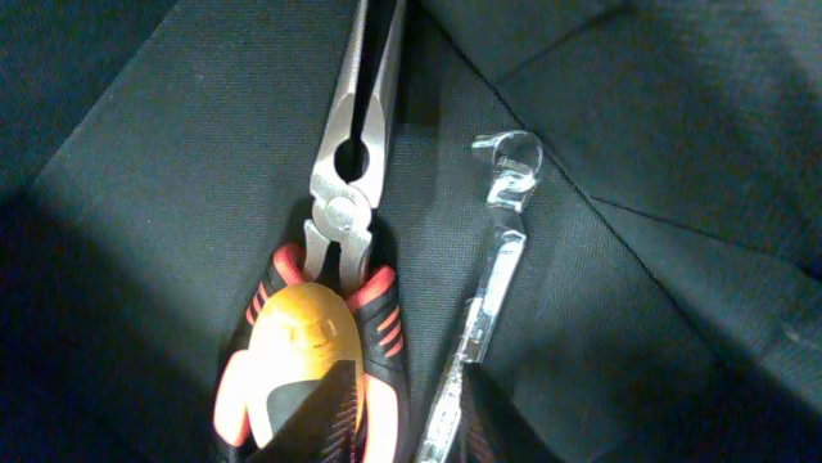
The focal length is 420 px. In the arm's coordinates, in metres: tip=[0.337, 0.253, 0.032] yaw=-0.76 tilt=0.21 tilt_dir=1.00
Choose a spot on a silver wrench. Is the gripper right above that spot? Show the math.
Silver wrench: pixel (509, 148)
Spot straight below the gripper: (412, 315)
Gap right in the picture: about 0.027 m
Gap up in the picture: about 0.052 m
Picture right, in the arm's axes = (cos(yaw), sin(yaw)) = (cos(-0.76), sin(-0.76)) = (0.725, -0.689)
Picture up, in the arm's axes = (-sin(yaw), cos(yaw)) = (0.689, 0.725)
Move = gap right * picture right + gap up * picture up = 0.027 * (0.725, -0.689) + 0.052 * (0.689, 0.725) = (0.055, 0.019) m
Goal = tip + move = (0.337, 0.253) + (0.055, 0.019) = (0.392, 0.272) m
Length of the move = sqrt(0.055^2 + 0.019^2) = 0.058 m
Lined up (within 0.02 m)? 0.058 >= 0.02, so no
